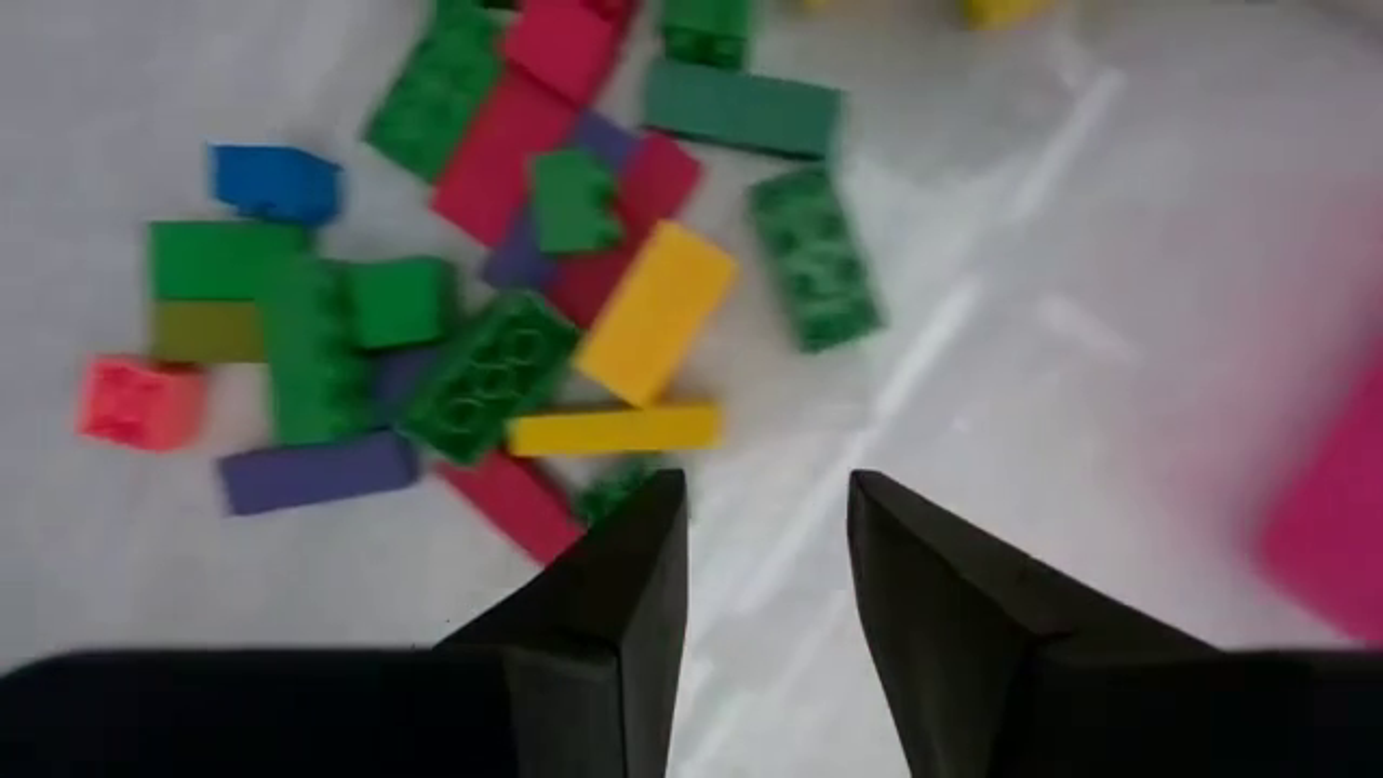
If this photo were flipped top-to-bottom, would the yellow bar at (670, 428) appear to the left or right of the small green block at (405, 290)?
right
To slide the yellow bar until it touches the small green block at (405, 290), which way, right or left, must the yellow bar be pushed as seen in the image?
left
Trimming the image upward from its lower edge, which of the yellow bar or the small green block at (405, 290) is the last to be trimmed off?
the small green block
